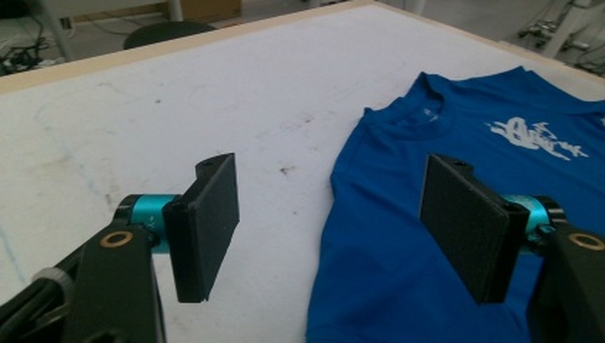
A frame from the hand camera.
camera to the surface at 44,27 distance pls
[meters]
Approx. 1.476 meters
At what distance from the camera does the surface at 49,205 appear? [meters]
Approx. 0.208 meters
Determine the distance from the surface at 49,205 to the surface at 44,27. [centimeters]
Approx. 180.2 centimeters
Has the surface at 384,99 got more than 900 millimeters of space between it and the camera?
No
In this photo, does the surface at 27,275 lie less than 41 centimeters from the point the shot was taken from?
Yes
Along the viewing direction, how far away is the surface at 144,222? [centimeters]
Approx. 8.0 centimeters
